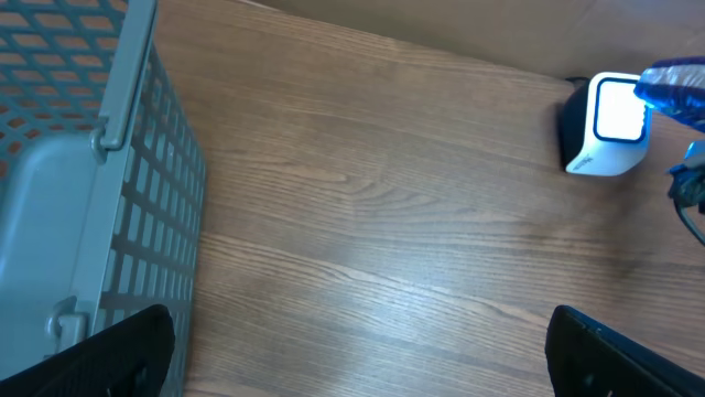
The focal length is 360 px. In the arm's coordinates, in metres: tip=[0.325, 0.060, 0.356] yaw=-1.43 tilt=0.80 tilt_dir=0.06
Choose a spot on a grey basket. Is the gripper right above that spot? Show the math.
Grey basket: pixel (104, 167)
Going straight down, the gripper lands at: (327, 324)
Gap right in the image ≈ -0.138 m
Gap up in the image ≈ 0.086 m
Image right, in the arm's axes = (cos(yaw), sin(yaw)) = (cos(-1.43), sin(-1.43)) = (0.140, -0.990)
Image up, in the arm's axes = (-sin(yaw), cos(yaw)) = (0.990, 0.140)
Move = gap right × image right + gap up × image up = -0.138 × (0.140, -0.990) + 0.086 × (0.990, 0.140) = (0.066, 0.149) m
Goal = tip + move = (0.325, 0.060) + (0.066, 0.149) = (0.391, 0.209) m
Distance to move = √(0.066² + 0.149²) = 0.163 m
Lined up (within 0.02 m)? 0.163 ≥ 0.02, so no
